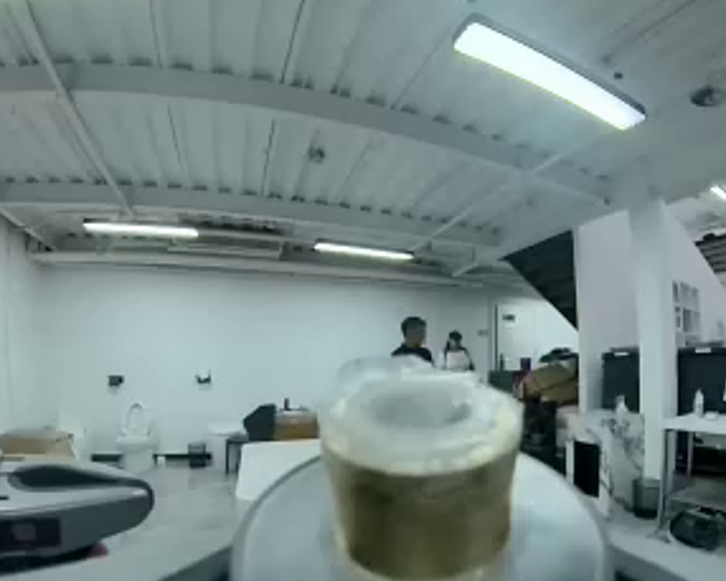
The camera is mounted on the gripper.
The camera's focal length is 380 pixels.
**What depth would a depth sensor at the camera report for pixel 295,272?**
~4.87 metres

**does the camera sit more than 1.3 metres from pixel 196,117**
Yes

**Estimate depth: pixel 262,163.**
~3.17 metres

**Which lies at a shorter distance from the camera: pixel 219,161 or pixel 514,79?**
Pixel 514,79

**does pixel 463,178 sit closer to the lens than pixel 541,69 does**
No

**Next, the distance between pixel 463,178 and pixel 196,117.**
~2.13 metres

